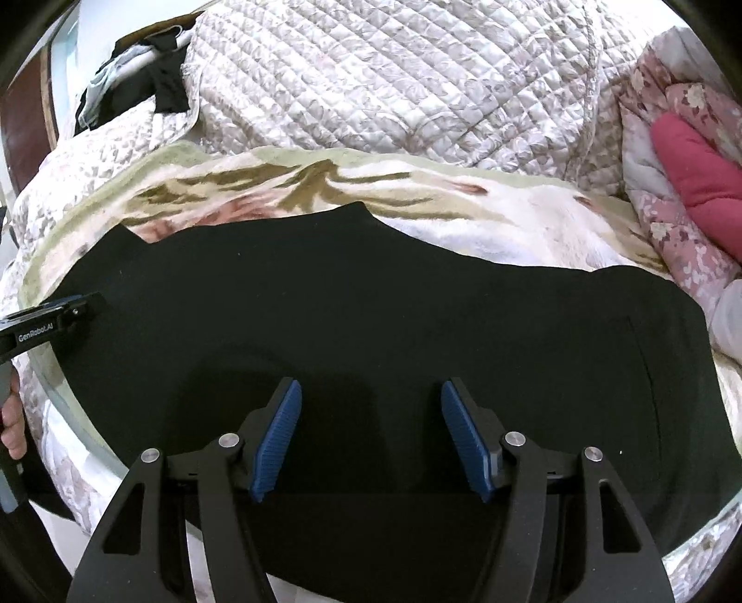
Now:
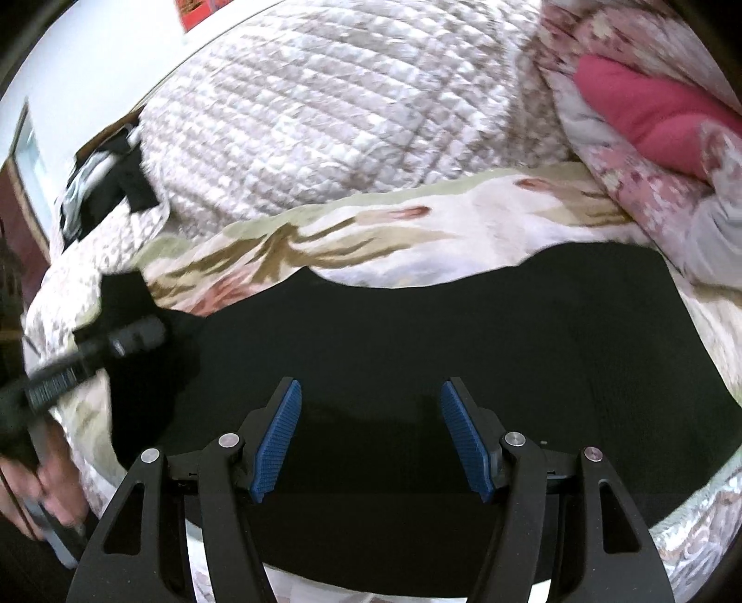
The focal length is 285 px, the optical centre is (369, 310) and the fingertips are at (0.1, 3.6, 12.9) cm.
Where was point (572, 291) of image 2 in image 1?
[642, 312]
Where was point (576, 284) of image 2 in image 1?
[645, 307]
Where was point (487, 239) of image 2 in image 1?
[544, 239]
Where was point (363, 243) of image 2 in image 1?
[419, 200]
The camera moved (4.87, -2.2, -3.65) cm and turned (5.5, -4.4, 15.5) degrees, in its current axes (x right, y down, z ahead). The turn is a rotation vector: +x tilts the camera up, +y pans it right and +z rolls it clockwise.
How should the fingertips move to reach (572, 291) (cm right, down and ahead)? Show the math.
Same point in image 1: (642, 312)
Lens distortion: too large to triangulate
Estimated depth ≈ 13.7 cm
Right of the camera ≈ 12.1 cm
Down from the camera ≈ -1.1 cm
From the fingertips = (right, down, depth) − fingertips = (12.1, -1.1, 13.7) − (0.1, 3.6, 12.9) = (12.0, -4.7, 0.8) cm
Between the fingers? no
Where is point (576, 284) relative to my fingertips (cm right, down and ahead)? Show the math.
Same point in image 1: (645, 307)
Lens distortion: too large to triangulate
Estimated depth ≈ 13.8 cm
Right of the camera ≈ 12.5 cm
Down from the camera ≈ -1.6 cm
From the fingertips = (right, down, depth) − fingertips = (12.5, -1.6, 13.8) − (0.1, 3.6, 12.9) = (12.4, -5.2, 0.9) cm
Between the fingers? no
